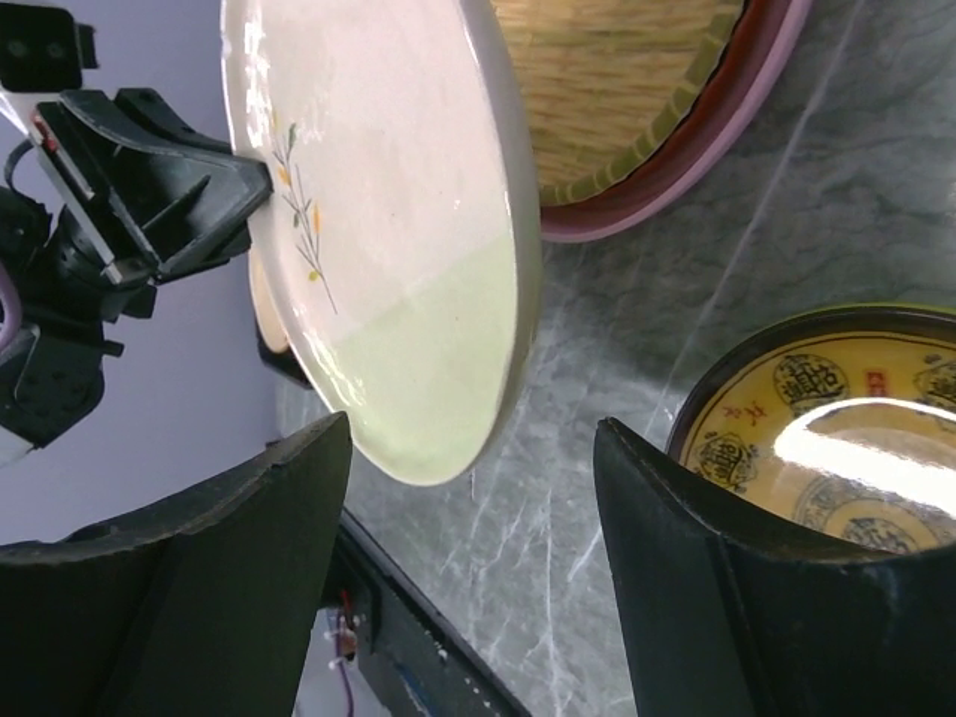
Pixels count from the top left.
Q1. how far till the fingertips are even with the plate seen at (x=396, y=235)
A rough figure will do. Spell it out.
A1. Seven centimetres.

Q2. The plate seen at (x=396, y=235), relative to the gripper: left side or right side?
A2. Left.

